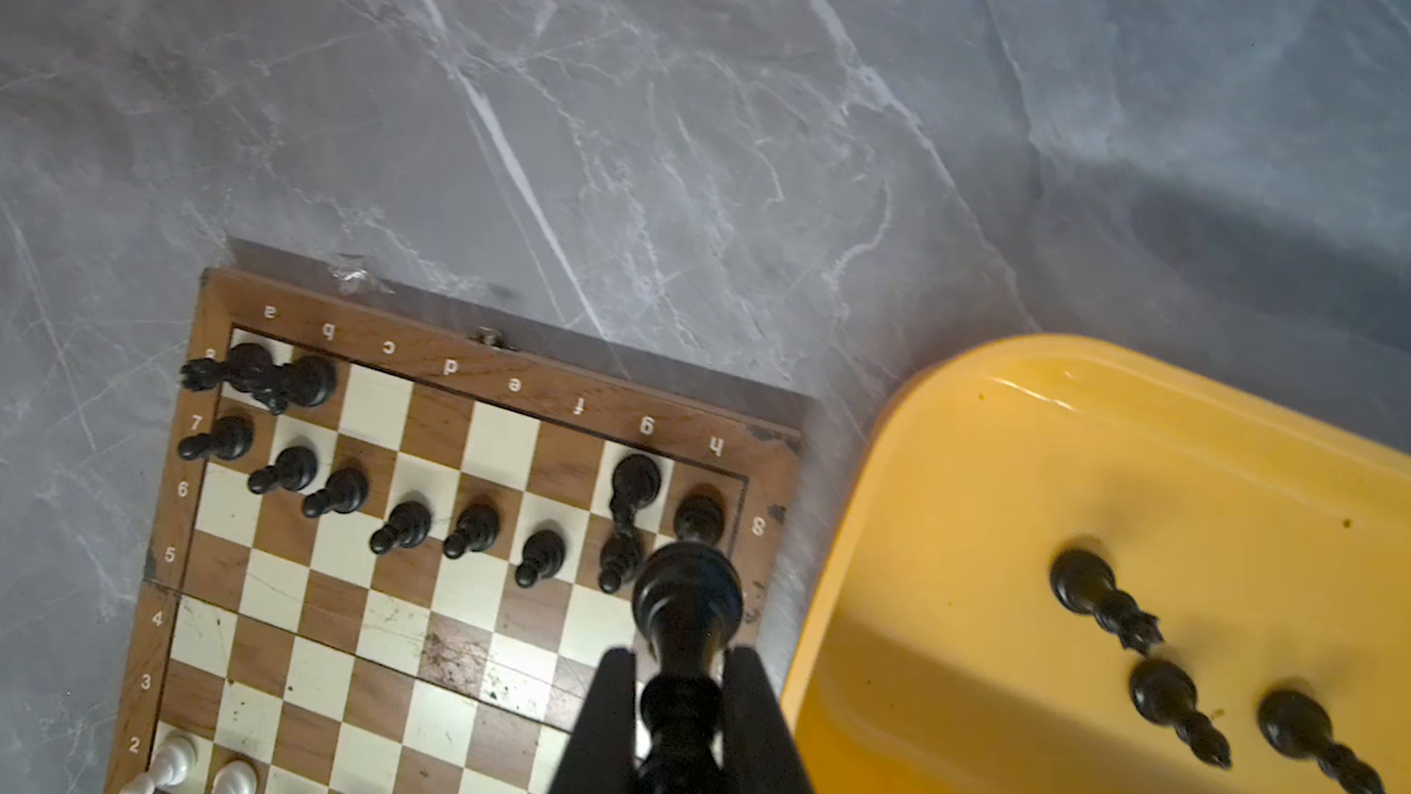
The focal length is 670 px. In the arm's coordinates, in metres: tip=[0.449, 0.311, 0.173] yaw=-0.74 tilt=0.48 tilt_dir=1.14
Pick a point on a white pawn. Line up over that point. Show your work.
White pawn: pixel (175, 754)
Going straight down, the gripper lands at: (671, 682)
Gap right in the picture ≈ -0.218 m
Gap up in the picture ≈ -0.118 m
Picture right, in the arm's axes = (cos(yaw), sin(yaw)) = (cos(-0.74), sin(-0.74)) = (0.738, -0.674)
Picture up, in the arm's axes = (-sin(yaw), cos(yaw)) = (0.674, 0.738)
Move = gap right × picture right + gap up × picture up = -0.218 × (0.738, -0.674) + (-0.118) × (0.674, 0.738) = (-0.240, 0.060) m
Target = tip + move = (0.449, 0.311) + (-0.240, 0.060) = (0.209, 0.371) m
Length of the move = √((-0.240)² + 0.060²) = 0.247 m
Lined up before moving (within 0.02 m)? 0.247 ≥ 0.02, so no
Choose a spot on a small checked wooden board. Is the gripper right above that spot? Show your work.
Small checked wooden board: pixel (393, 680)
Going straight down, the gripper lands at: (671, 682)
Gap right in the picture ≈ -0.129 m
Gap up in the picture ≈ -0.087 m
Picture right, in the arm's axes = (cos(yaw), sin(yaw)) = (cos(-0.74), sin(-0.74)) = (0.738, -0.674)
Picture up, in the arm's axes = (-sin(yaw), cos(yaw)) = (0.674, 0.738)
Move = gap right × picture right + gap up × picture up = -0.129 × (0.738, -0.674) + (-0.087) × (0.674, 0.738) = (-0.154, 0.023) m
Target = tip + move = (0.449, 0.311) + (-0.154, 0.023) = (0.295, 0.334) m
Length of the move = √((-0.154)² + 0.023²) = 0.156 m
Lined up (within 0.02 m)? 0.156 ≥ 0.02, so no
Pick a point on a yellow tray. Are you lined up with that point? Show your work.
Yellow tray: pixel (1326, 569)
Going straight down, the gripper lands at: (671, 682)
Gap right in the picture ≈ 0.194 m
Gap up in the picture ≈ -0.035 m, after correcting for the viewing angle (in raw pixels, the point is above the landing spot)
Picture right, in the arm's axes = (cos(yaw), sin(yaw)) = (cos(-0.74), sin(-0.74)) = (0.738, -0.674)
Picture up, in the arm's axes = (-sin(yaw), cos(yaw)) = (0.674, 0.738)
Move = gap right × picture right + gap up × picture up = 0.194 × (0.738, -0.674) + (-0.035) × (0.674, 0.738) = (0.120, -0.157) m
Target = tip + move = (0.449, 0.311) + (0.120, -0.157) = (0.569, 0.154) m
Length of the move = √(0.120² + (-0.157)²) = 0.198 m
Lined up (within 0.02 m)? 0.198 ≥ 0.02, so no
